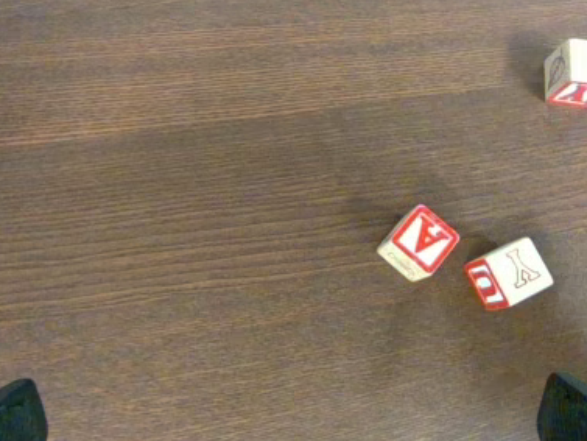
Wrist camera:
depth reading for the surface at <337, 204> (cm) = 31.4
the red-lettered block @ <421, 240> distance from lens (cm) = 28.0
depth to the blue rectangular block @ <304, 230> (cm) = can't see any blue rectangular block
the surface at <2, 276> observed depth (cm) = 28.6
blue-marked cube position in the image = no blue-marked cube visible
